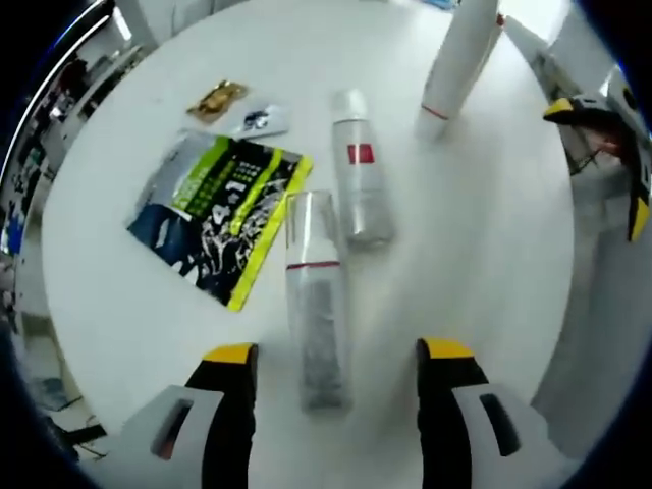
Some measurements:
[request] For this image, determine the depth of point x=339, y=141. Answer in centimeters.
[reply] 12.8 cm, roughly.
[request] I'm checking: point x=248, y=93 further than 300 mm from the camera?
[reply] nope
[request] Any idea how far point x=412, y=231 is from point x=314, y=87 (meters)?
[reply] It's about 0.171 m.
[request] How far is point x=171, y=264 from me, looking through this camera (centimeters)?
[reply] The depth is 13.3 cm.
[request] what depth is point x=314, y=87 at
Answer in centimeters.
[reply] Looks like 17.8 cm.
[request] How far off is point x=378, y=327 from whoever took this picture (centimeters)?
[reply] 12.5 cm from the camera.
